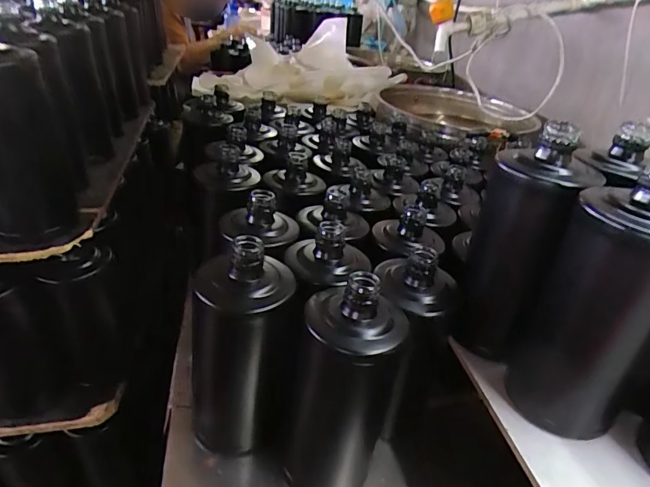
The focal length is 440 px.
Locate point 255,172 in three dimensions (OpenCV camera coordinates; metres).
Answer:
(-0.085, -0.087, 0.540)

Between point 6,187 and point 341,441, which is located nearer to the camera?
point 341,441

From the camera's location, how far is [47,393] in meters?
0.52

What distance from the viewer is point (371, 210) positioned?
511 millimetres

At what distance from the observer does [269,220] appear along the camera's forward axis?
1.382ft

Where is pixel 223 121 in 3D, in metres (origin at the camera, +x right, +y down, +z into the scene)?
(-0.166, -0.200, 0.722)

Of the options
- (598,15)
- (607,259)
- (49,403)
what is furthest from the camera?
(598,15)

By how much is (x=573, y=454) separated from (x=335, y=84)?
77.6 centimetres

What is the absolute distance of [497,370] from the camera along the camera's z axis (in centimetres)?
37.2

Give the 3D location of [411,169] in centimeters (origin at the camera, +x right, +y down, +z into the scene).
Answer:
(12.6, -10.7, 63.3)

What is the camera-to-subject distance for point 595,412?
0.31 metres

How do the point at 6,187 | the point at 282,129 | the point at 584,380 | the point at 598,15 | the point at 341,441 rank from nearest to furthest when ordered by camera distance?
the point at 584,380
the point at 341,441
the point at 6,187
the point at 282,129
the point at 598,15

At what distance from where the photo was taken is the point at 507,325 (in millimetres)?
370

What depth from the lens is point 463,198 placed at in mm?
576

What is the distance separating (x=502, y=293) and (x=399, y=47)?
119.9 centimetres

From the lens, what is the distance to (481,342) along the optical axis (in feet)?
1.27

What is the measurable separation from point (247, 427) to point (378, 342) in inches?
6.55

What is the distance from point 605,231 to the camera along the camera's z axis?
0.890ft

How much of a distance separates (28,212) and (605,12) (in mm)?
917

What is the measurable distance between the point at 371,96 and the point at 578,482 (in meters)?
0.81

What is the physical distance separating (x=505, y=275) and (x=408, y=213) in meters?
0.12

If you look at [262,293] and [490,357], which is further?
[490,357]

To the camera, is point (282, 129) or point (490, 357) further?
point (282, 129)
